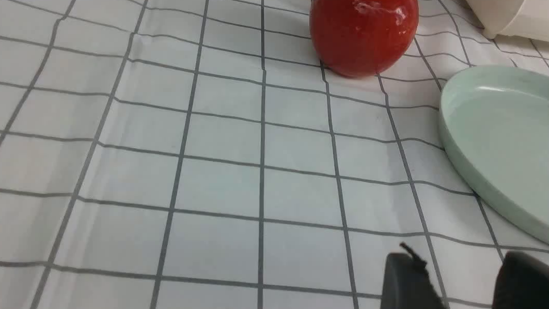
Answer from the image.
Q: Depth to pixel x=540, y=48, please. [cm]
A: approx. 47.4 centimetres
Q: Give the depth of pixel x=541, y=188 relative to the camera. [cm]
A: approx. 31.4 centimetres
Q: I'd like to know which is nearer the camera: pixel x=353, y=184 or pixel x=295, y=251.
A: pixel x=295, y=251
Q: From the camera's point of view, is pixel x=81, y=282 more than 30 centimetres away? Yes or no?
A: no
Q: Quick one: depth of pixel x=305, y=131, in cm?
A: approx. 30.2 centimetres
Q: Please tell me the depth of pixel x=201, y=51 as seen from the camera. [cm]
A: approx. 33.8 centimetres
